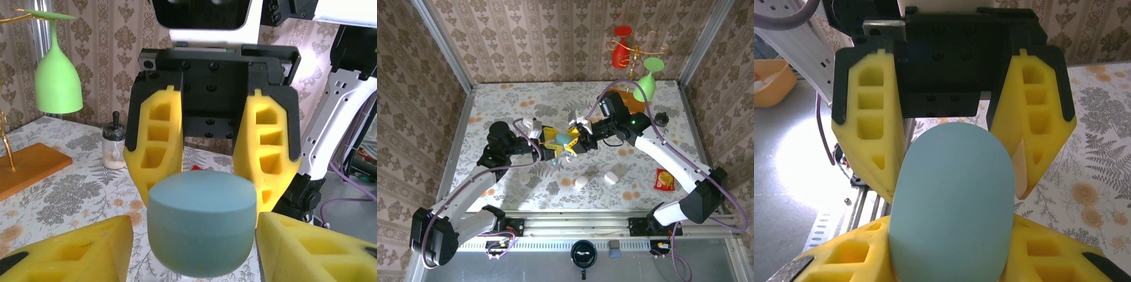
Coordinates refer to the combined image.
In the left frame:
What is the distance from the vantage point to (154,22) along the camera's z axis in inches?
26.16

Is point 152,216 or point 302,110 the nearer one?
point 152,216

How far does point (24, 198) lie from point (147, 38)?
526 millimetres

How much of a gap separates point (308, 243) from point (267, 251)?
0.048ft

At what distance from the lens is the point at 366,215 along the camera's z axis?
23.55 inches

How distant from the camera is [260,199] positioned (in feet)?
0.329

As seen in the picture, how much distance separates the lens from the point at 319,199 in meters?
0.447

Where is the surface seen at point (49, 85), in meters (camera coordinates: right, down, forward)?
(-0.254, -0.101, 0.410)

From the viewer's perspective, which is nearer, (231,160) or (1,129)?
(1,129)

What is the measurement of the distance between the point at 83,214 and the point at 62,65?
0.943 ft

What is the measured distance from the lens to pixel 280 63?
0.410ft

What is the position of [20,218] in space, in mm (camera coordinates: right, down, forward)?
(-314, 143, 420)

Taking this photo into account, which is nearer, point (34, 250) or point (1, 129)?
point (34, 250)

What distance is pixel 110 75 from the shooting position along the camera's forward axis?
754mm

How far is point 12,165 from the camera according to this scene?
0.503 meters

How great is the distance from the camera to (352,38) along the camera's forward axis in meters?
0.351

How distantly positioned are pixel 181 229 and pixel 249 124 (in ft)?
0.210
